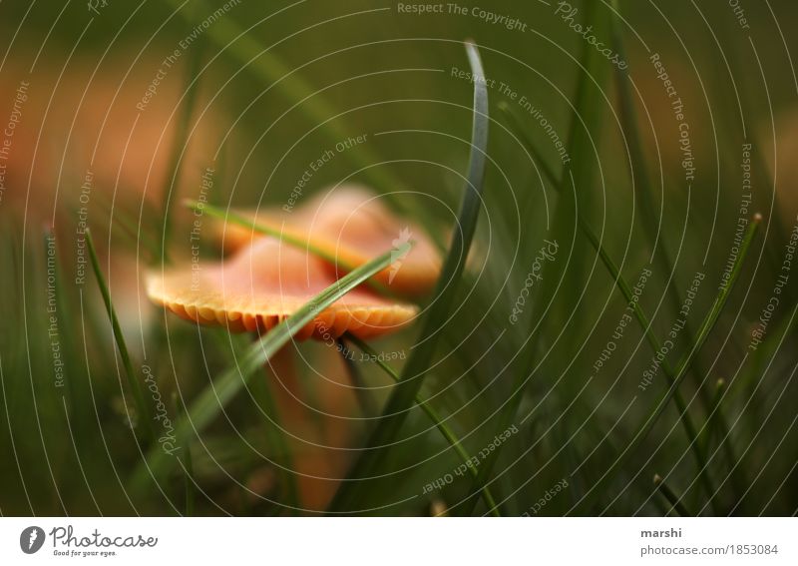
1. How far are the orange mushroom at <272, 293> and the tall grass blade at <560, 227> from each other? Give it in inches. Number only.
1.6
